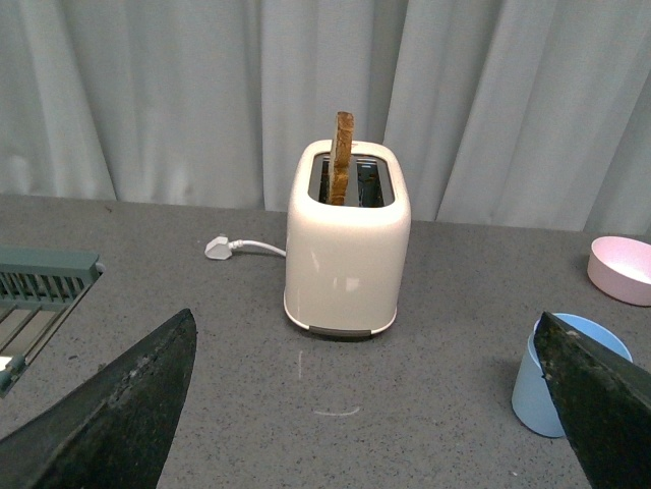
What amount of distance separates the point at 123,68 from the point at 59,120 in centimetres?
14.3

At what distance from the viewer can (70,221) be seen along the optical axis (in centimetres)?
67.0

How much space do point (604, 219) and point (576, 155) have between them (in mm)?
158

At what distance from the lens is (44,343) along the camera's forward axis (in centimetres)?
45.0

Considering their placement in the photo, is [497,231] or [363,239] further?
[497,231]

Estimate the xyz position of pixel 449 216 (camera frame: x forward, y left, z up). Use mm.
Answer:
(709, -217, 60)

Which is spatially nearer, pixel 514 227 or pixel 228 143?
pixel 228 143

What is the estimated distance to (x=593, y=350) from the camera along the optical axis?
8.2 cm

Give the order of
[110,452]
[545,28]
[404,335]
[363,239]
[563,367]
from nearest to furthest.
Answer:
[110,452] < [563,367] < [363,239] < [404,335] < [545,28]

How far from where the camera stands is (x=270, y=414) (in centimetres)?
39.1

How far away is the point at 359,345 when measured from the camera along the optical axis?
0.469m

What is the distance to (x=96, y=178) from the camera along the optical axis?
709 mm

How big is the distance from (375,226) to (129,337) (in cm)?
30.7

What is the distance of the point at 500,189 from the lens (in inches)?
26.65

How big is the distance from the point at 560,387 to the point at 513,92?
60.0 cm

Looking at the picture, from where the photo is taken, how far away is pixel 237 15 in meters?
0.571

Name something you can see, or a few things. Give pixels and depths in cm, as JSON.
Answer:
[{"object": "white plug", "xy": [220, 249], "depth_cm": 59.4}, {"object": "grey rack", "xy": [35, 296], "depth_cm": 59.1}]

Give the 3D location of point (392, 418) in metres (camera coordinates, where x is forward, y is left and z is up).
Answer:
(0.394, -0.065, -0.163)
